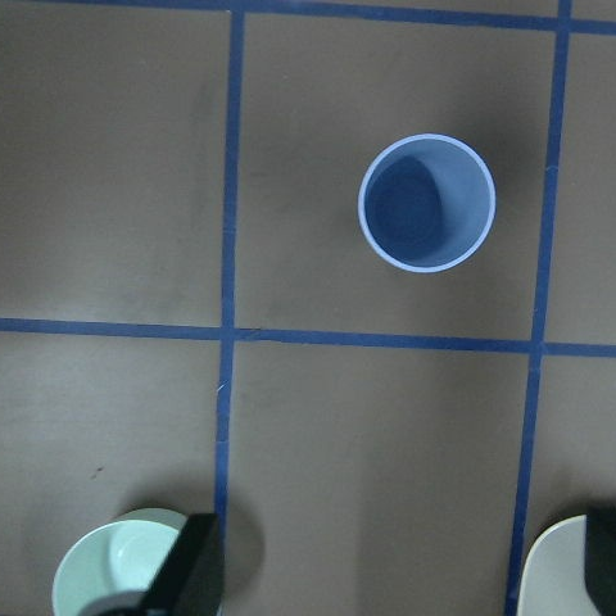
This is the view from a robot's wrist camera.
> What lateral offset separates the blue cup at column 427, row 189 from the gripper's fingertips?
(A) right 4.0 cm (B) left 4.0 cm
(A)
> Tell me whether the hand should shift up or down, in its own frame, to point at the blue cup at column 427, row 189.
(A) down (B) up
(B)
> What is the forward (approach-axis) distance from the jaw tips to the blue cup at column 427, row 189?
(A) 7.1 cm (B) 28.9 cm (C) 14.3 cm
(B)
